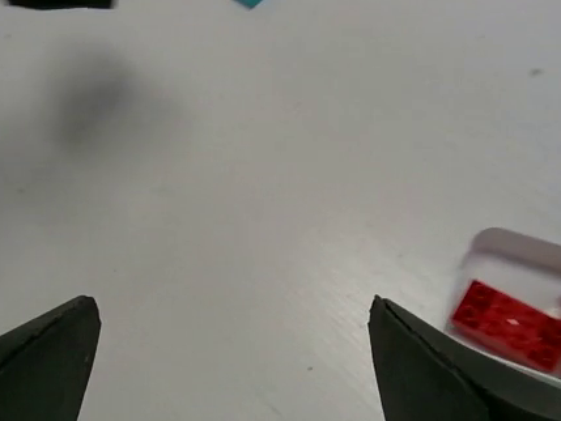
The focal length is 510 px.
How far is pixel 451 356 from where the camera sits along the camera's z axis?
0.099 meters

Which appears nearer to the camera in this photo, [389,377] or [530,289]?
[389,377]

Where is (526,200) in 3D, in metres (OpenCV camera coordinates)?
(0.173, -0.006, 0.369)

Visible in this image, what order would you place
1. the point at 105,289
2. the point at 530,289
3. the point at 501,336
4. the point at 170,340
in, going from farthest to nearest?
the point at 105,289
the point at 170,340
the point at 530,289
the point at 501,336

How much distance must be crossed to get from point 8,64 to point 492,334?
532 mm

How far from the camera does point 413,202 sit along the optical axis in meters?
0.384

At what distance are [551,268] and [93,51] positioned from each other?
458 millimetres

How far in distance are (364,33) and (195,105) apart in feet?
0.531

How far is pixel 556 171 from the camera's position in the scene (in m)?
0.375

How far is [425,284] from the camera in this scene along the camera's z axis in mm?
354

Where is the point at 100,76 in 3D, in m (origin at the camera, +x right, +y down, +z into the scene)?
(-0.178, -0.132, 0.507)

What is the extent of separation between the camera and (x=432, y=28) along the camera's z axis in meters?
0.456

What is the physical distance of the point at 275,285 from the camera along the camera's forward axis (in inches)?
14.67

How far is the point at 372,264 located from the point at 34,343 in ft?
0.947

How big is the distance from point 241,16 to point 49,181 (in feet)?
0.786

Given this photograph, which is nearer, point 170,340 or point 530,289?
point 530,289

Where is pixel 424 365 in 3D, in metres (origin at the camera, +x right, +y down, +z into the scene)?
(0.030, 0.032, 0.104)

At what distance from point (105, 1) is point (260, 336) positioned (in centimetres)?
27.1

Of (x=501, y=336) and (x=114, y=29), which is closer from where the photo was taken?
(x=501, y=336)

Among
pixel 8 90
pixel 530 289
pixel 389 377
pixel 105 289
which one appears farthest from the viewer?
pixel 8 90

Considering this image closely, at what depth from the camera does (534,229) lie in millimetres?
359

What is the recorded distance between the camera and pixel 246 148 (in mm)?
434

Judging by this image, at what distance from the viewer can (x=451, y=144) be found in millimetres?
401
